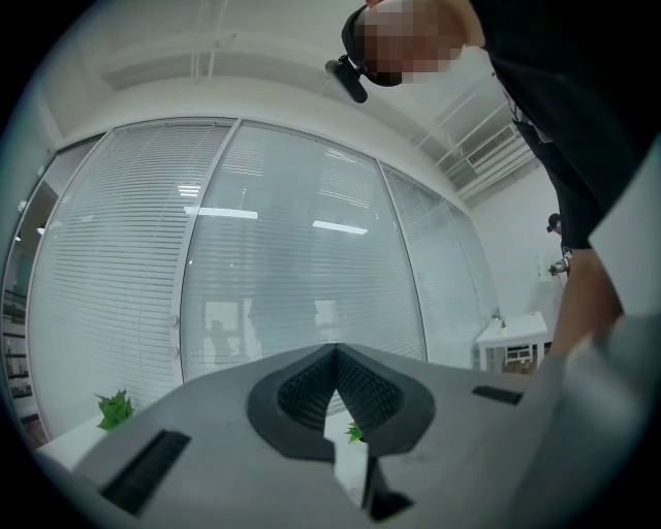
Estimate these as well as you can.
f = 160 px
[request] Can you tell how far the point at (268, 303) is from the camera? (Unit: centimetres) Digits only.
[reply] 52.2
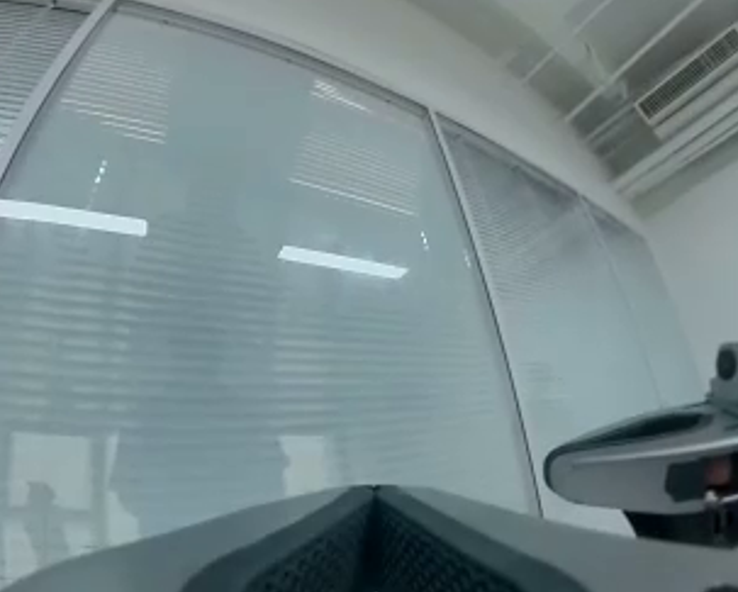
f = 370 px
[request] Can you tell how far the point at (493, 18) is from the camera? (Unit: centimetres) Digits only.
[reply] 204.3
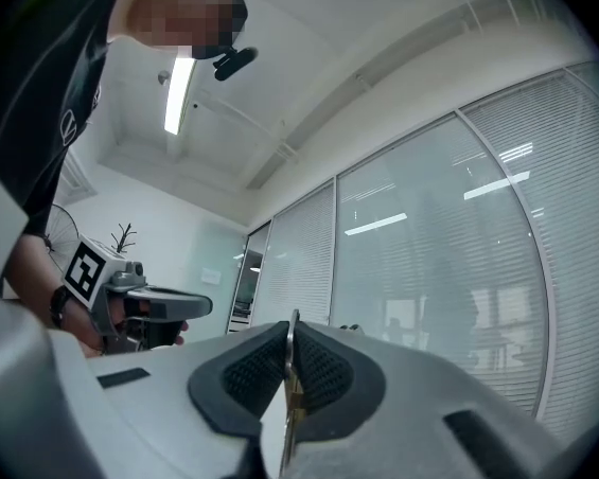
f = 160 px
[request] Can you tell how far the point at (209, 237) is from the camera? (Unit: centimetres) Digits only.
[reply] 253.6
